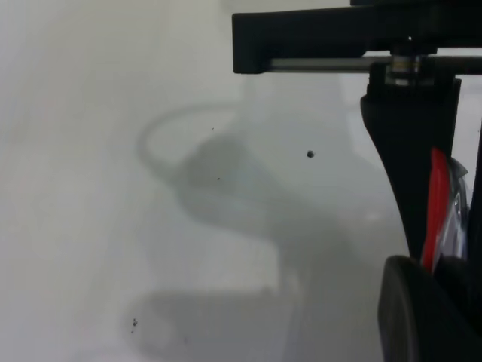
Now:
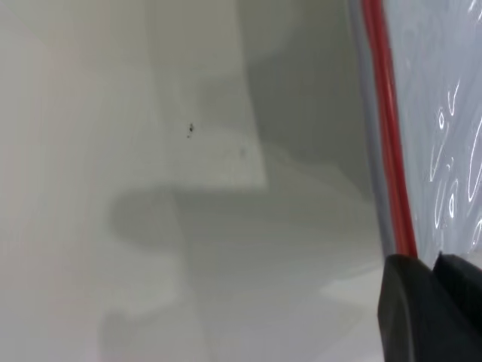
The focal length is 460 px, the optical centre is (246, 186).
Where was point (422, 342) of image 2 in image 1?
on the gripper
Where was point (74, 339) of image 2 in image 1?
out of view
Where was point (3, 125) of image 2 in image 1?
out of view
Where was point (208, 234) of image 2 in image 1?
out of view
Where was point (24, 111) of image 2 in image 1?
out of view
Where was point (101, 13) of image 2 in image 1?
[41, 230]
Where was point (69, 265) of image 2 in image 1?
out of view
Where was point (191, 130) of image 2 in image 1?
[132, 327]
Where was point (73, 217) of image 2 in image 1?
out of view
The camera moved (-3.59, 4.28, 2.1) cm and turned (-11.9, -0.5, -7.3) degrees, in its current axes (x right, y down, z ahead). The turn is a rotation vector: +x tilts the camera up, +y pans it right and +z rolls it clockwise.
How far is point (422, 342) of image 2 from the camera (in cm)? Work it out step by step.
Same point in image 1: it moves with the camera, so can't triangulate
Depth by eye ≈ 8.7 cm
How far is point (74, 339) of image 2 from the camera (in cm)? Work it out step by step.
Same point in image 1: out of view, so can't triangulate
Depth by eye ≈ 22.0 cm
